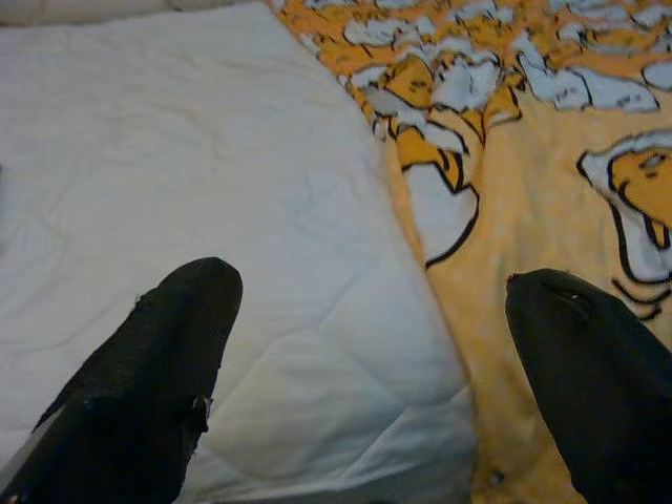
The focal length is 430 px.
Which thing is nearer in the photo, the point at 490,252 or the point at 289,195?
the point at 490,252

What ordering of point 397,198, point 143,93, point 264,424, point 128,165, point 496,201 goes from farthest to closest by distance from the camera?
1. point 143,93
2. point 128,165
3. point 397,198
4. point 496,201
5. point 264,424

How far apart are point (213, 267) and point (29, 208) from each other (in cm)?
46.3

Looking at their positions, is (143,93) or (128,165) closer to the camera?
(128,165)

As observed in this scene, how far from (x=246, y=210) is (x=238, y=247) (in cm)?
5.4

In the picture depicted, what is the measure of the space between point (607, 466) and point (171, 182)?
481 millimetres

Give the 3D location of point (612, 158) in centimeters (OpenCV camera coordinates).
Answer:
(28.2, -10.3, 44.0)

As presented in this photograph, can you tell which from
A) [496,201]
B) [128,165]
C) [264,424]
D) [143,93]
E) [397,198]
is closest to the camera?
[264,424]

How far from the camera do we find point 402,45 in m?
0.744

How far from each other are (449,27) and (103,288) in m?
0.748

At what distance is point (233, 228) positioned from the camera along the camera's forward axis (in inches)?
16.19

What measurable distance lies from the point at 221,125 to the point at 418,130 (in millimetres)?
279

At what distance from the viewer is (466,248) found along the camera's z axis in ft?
1.115

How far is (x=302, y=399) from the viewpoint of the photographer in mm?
315

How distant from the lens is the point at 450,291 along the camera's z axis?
0.330 meters

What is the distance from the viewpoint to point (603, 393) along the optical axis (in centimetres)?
6.8

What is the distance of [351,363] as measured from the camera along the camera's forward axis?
326mm

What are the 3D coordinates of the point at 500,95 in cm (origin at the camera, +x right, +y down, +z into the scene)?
(19.4, -19.6, 51.5)

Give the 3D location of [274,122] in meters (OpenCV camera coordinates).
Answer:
(-0.087, -0.180, 0.572)

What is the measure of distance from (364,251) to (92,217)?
27.7 centimetres

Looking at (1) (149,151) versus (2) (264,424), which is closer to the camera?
(2) (264,424)

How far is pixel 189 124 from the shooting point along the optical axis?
0.581m

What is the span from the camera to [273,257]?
380 millimetres
